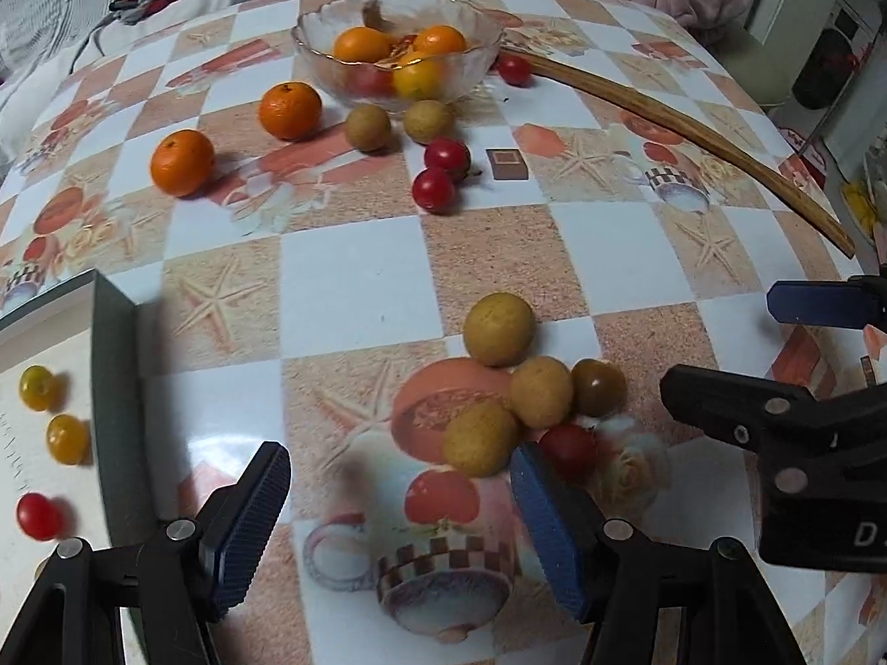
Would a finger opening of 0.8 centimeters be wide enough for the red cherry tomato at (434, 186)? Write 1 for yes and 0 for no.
0
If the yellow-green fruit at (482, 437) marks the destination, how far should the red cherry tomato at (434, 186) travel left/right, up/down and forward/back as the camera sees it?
1.1 centimeters right, 10.0 centimeters down and 4.7 centimeters back
